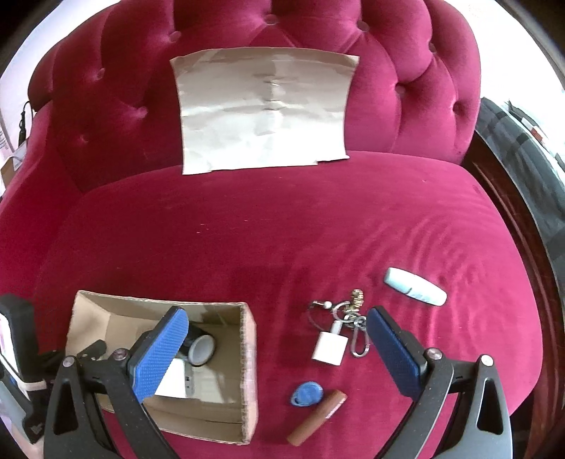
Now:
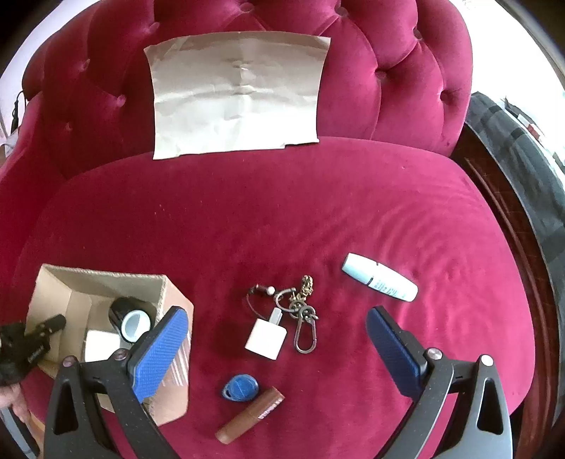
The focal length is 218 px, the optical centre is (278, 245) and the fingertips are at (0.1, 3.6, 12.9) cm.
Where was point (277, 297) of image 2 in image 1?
[334, 311]
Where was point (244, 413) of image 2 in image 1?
[311, 416]
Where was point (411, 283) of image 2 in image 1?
[441, 290]
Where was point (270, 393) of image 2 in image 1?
[334, 396]
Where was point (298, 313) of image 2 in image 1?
[354, 323]
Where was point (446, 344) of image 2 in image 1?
[468, 341]
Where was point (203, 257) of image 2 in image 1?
[257, 276]
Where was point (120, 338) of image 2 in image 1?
[185, 363]
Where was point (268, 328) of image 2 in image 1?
[331, 338]
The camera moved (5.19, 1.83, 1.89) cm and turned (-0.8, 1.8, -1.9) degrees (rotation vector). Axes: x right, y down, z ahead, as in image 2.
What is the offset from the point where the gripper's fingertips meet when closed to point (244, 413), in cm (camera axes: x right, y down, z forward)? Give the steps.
Match in image 1: (311, 416)
Lens distortion: too large to triangulate
Estimated depth ≈ 14.3 cm
Right of the camera ≈ -2.9 cm
Down from the camera ≈ 14.4 cm
From the fingertips = (right, down, depth) - fingertips = (-2.9, 14.4, 14.3) - (0.1, 3.6, 12.9) = (-3.0, 10.8, 1.4) cm
Would closing now pinch that exact spot? no
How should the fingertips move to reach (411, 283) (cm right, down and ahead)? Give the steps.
Match in image 1: (441, 290)
Lens distortion: too large to triangulate
Estimated depth ≈ 19.7 cm
Right of the camera ≈ 14.0 cm
Down from the camera ≈ 4.1 cm
From the fingertips = (right, down, depth) - fingertips = (14.0, 4.1, 19.7) - (0.1, 3.6, 12.9) = (13.9, 0.5, 6.8) cm
Would closing now pinch that exact spot? no
